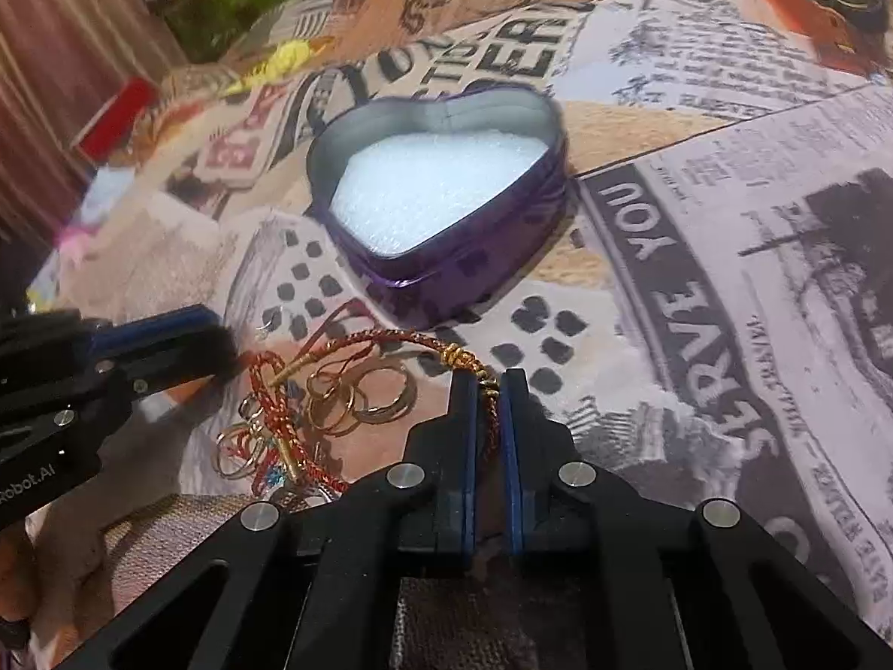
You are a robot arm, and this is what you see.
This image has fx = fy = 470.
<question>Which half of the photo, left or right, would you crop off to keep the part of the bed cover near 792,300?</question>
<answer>left</answer>
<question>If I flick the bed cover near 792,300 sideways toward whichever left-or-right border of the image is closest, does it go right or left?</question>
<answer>right</answer>
